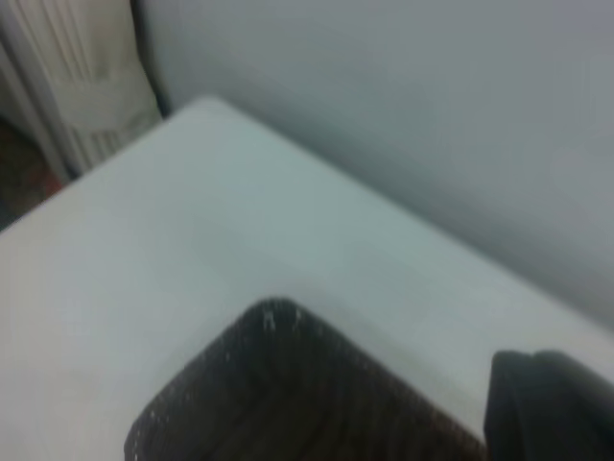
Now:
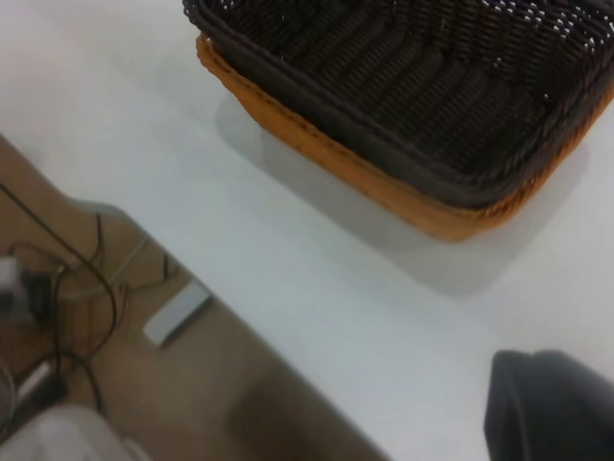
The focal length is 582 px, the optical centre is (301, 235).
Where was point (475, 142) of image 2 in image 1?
out of view
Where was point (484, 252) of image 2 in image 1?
out of view
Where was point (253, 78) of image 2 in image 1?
out of view
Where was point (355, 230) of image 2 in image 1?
out of view
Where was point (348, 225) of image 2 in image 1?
out of view
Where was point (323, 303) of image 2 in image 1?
out of view
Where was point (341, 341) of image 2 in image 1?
out of view
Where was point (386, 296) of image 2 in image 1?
out of view
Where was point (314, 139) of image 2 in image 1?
out of view
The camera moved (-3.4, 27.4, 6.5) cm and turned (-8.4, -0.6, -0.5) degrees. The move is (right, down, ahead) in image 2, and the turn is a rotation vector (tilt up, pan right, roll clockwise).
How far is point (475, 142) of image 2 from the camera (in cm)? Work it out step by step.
In image 1: out of view, so can't triangulate
Depth ~ 50.0 cm
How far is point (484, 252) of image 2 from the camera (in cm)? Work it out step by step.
In image 1: out of view, so can't triangulate
Depth ~ 47.4 cm
